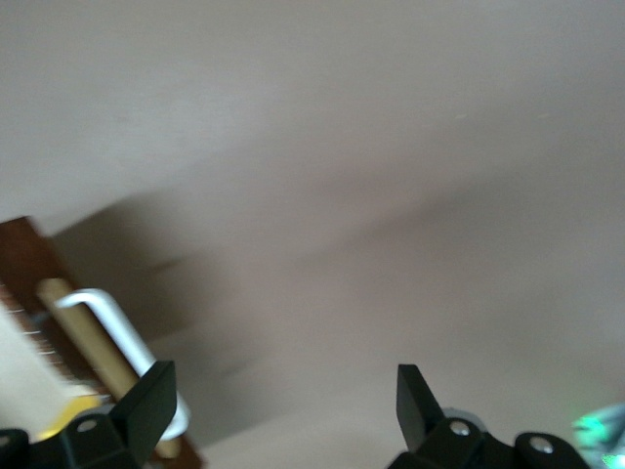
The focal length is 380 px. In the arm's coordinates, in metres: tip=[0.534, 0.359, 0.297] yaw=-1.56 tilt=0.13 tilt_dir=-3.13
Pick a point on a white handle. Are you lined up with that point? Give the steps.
White handle: at (112, 333)
Where the gripper would land: (303, 224)
Offset right in the picture ≈ -0.176 m
Offset up in the picture ≈ -0.074 m
Picture right, in the arm's axes = (cos(yaw), sin(yaw)) = (cos(-1.56), sin(-1.56)) = (0.011, -1.000)
Picture up, in the arm's axes = (-sin(yaw), cos(yaw)) = (1.000, 0.011)
Move = offset right × picture right + offset up × picture up = -0.176 × (0.011, -1.000) + (-0.074) × (1.000, 0.011) = (-0.076, 0.175) m
Target = tip + move = (0.534, 0.359) + (-0.076, 0.175) = (0.458, 0.534) m
Length of the move = √((-0.076)² + 0.175²) = 0.191 m
Lined up (within 0.02 m)? 0.191 ≥ 0.02, so no
